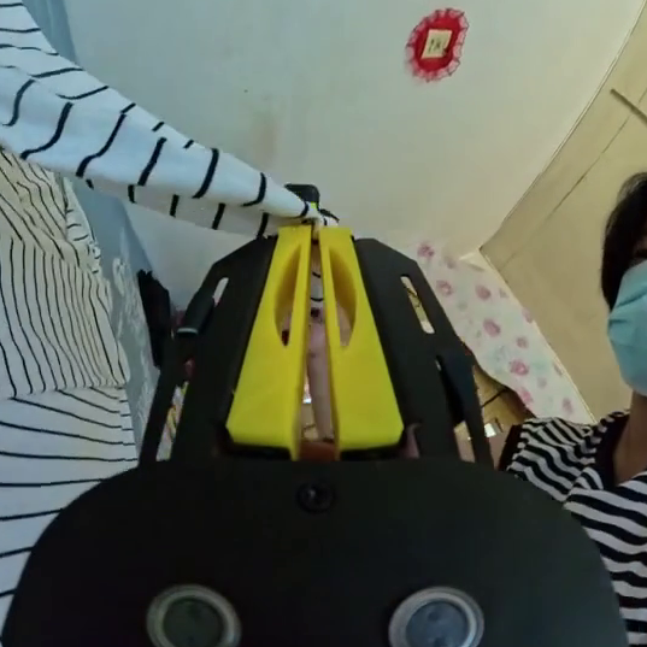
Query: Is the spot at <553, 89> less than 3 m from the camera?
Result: yes
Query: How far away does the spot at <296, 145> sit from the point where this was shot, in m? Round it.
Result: approximately 1.1 m
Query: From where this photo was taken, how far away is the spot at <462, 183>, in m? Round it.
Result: approximately 2.0 m
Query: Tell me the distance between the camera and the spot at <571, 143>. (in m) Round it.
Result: approximately 2.1 m
